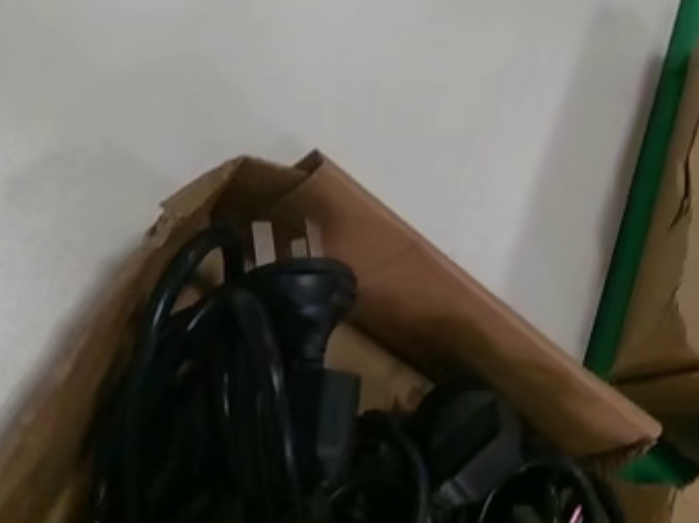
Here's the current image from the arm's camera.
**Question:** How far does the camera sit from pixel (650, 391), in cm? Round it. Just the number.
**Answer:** 36

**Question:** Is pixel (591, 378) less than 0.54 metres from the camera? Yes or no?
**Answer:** yes

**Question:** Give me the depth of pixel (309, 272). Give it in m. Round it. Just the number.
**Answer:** 0.22

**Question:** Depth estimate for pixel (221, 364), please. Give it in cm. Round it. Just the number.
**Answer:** 22

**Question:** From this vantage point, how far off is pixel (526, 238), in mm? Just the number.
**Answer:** 380

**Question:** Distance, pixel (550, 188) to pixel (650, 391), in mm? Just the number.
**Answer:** 107

